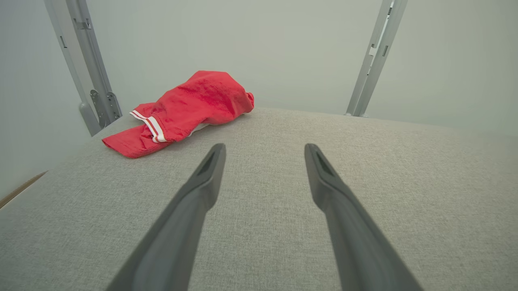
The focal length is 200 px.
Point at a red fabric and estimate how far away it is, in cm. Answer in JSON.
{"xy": [209, 100], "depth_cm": 35.9}
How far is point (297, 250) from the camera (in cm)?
19.4
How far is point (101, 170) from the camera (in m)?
0.27
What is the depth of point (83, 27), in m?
0.65
